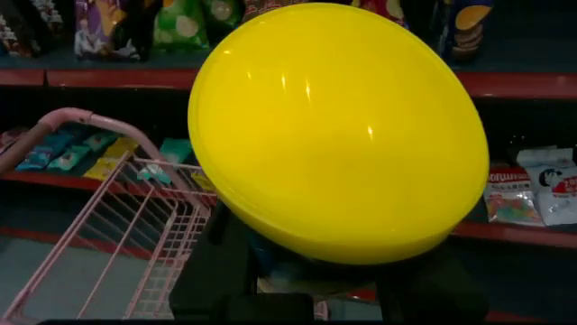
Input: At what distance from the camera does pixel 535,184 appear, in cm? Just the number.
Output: 77.1
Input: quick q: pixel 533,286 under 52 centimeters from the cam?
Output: No.
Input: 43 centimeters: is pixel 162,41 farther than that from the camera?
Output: Yes.
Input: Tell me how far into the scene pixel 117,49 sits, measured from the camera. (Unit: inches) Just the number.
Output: 27.6
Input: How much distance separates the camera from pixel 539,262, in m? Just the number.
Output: 1.079
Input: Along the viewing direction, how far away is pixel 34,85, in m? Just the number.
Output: 0.791
